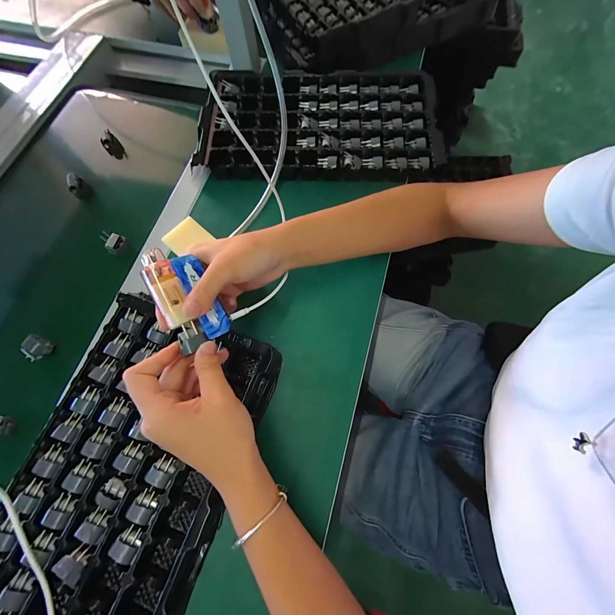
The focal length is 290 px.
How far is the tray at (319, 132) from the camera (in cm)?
45.9
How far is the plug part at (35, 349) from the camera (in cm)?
36.3
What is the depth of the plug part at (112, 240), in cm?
41.4
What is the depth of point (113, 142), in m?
0.486
